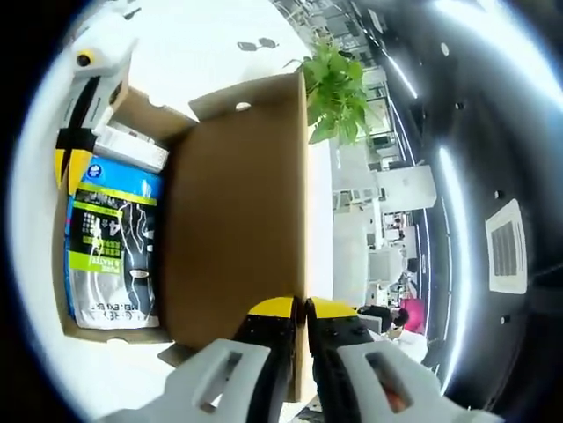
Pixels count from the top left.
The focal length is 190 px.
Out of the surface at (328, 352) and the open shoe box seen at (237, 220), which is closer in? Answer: The surface at (328, 352)
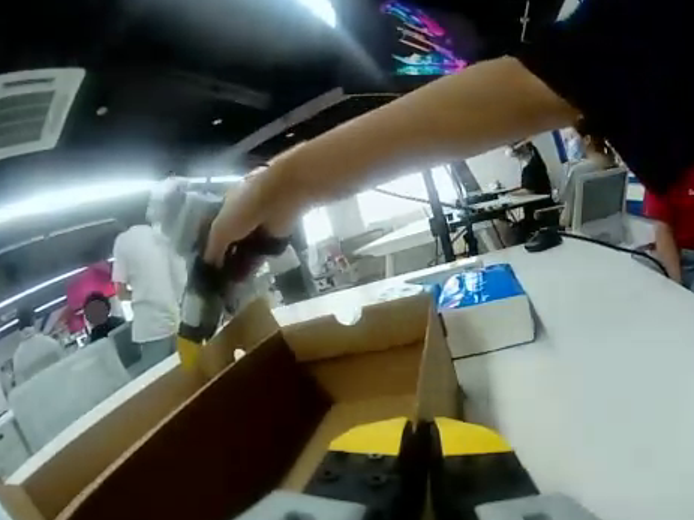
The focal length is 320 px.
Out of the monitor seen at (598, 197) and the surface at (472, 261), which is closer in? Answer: The surface at (472, 261)
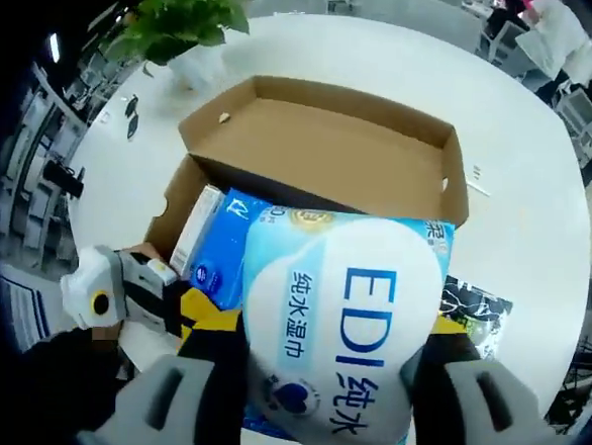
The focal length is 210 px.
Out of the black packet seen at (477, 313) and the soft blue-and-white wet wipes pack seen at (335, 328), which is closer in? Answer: The soft blue-and-white wet wipes pack
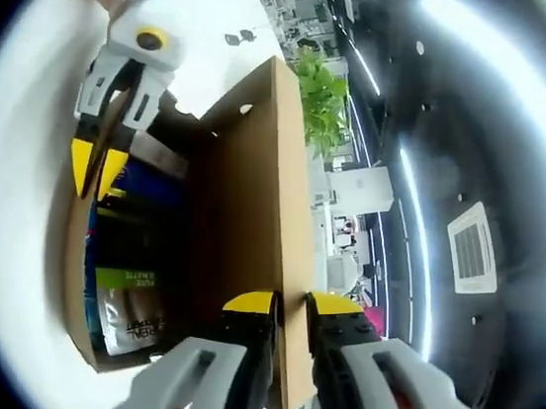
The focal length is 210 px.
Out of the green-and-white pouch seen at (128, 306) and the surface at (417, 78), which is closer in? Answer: The green-and-white pouch seen at (128, 306)
